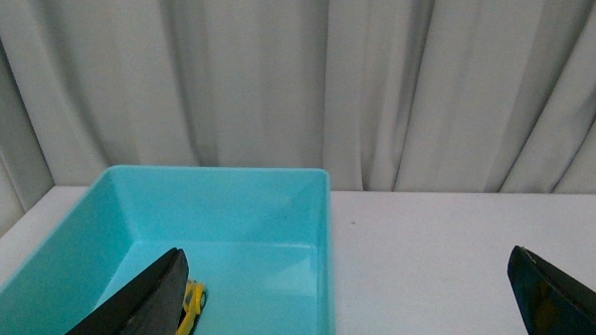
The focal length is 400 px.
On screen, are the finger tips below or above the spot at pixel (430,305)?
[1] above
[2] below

[1]

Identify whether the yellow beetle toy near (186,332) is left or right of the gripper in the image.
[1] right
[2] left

[2]

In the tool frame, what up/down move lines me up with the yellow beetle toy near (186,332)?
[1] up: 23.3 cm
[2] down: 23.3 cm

[2]

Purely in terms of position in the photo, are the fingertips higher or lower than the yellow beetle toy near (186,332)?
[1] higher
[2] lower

[1]

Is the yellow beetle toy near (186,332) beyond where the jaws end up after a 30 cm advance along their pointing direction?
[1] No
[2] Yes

[1]

